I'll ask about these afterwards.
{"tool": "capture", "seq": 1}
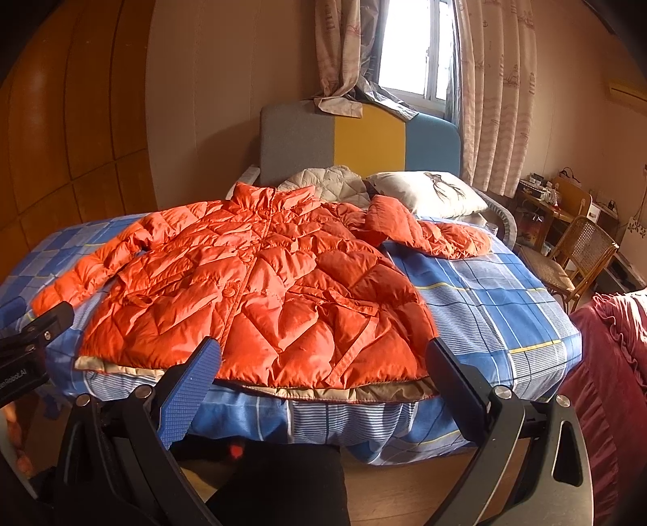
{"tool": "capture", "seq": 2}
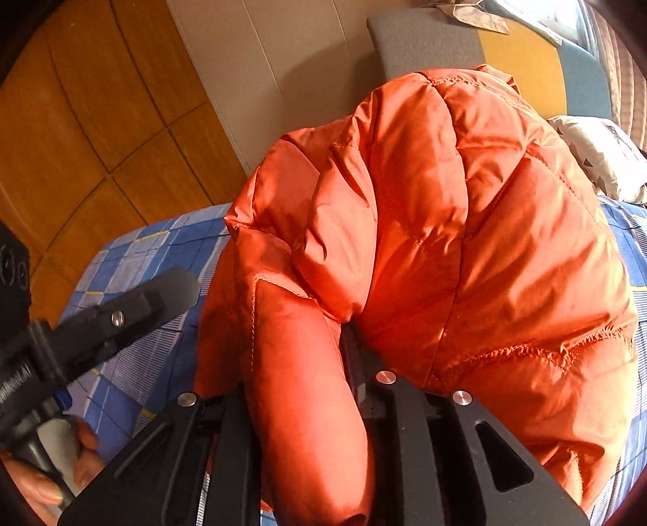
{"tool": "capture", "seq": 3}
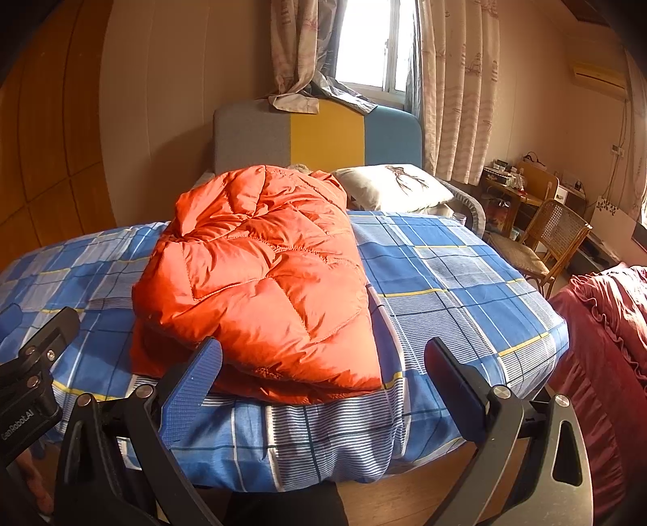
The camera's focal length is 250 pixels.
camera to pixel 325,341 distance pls about 7.4 in
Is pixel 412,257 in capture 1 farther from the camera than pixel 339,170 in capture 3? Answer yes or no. no
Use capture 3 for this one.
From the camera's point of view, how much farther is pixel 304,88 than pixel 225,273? about 34.1 in
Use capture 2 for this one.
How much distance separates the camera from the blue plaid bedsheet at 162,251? about 14.6 in
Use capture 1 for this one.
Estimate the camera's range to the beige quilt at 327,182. about 40.8 in
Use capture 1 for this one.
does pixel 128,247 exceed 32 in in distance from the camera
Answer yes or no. no
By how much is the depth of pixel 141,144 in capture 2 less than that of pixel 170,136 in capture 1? 21.9 in
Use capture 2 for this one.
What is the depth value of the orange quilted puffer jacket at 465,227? about 4.1 in
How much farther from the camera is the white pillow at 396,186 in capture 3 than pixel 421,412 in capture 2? 32.8 in
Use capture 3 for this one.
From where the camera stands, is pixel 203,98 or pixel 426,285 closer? pixel 426,285
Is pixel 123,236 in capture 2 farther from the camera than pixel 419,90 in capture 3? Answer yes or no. no
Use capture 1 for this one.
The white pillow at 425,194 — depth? about 35.3 in
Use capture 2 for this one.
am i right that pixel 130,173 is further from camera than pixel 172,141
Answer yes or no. no
